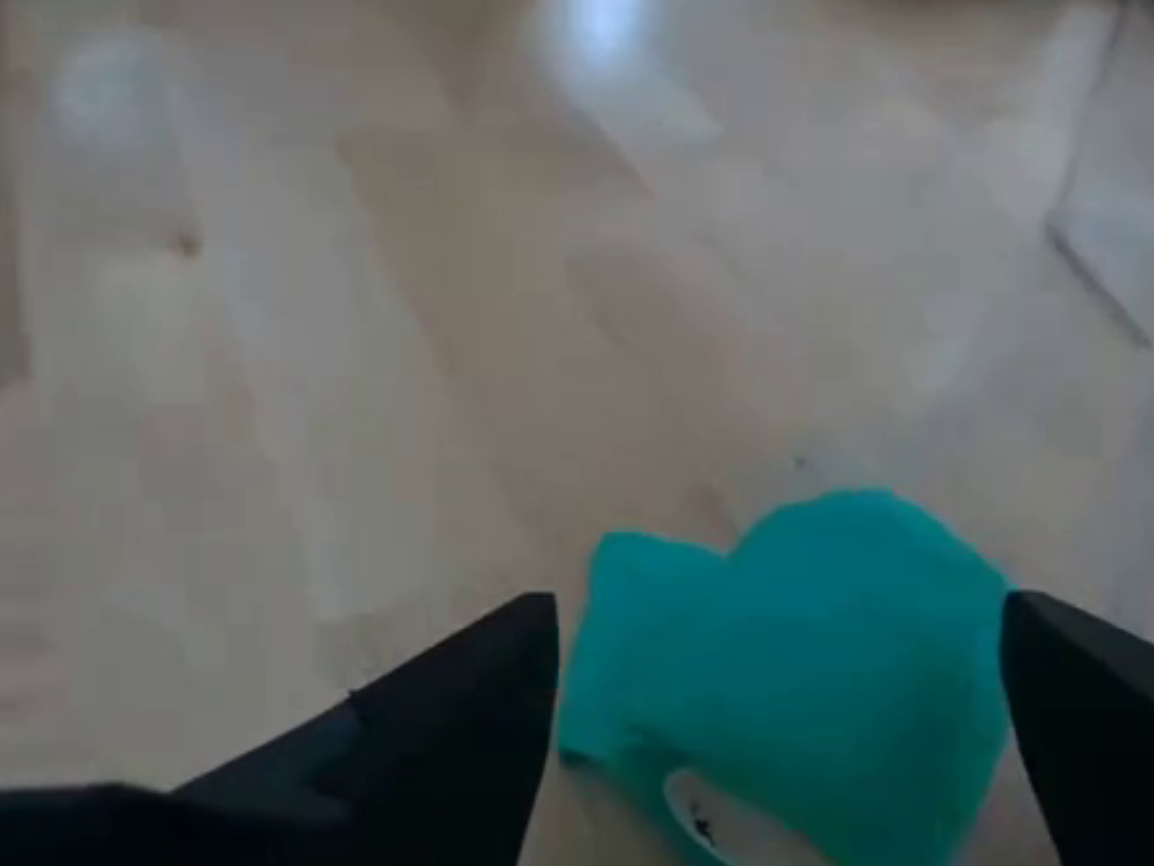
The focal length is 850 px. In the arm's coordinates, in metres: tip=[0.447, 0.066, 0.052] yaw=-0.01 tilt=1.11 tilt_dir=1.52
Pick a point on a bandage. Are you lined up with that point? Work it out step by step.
Bandage: pixel (792, 684)
Going straight down, the gripper lands at: (749, 700)
Offset right in the picture ≈ 0.007 m
Offset up in the picture ≈ 0.002 m
Picture right, in the arm's axes = (cos(yaw), sin(yaw)) = (cos(-0.01), sin(-0.01)) = (1.000, -0.010)
Picture up, in the arm's axes = (-sin(yaw), cos(yaw)) = (0.010, 1.000)
Move = offset right × picture right + offset up × picture up = 0.007 × (1.000, -0.010) + 0.002 × (0.010, 1.000) = (0.007, 0.002) m
Target = tip + move = (0.447, 0.066) + (0.007, 0.002) = (0.454, 0.068) m
Length of the move = √(0.007² + 0.002²) = 0.007 m
Lined up (within 0.02 m)? 0.007 < 0.02, so yes
